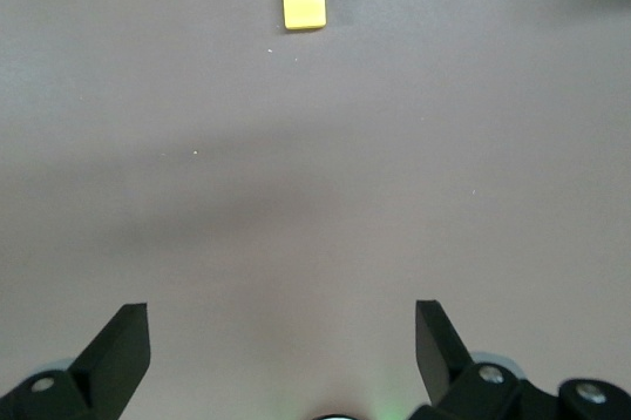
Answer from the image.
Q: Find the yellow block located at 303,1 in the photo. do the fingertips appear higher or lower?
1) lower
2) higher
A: 1
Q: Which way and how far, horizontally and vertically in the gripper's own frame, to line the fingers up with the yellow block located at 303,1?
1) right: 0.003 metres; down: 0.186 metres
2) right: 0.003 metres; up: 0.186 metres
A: 2
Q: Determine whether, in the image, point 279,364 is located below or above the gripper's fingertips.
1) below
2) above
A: 1
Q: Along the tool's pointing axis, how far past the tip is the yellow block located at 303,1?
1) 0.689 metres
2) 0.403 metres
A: 2
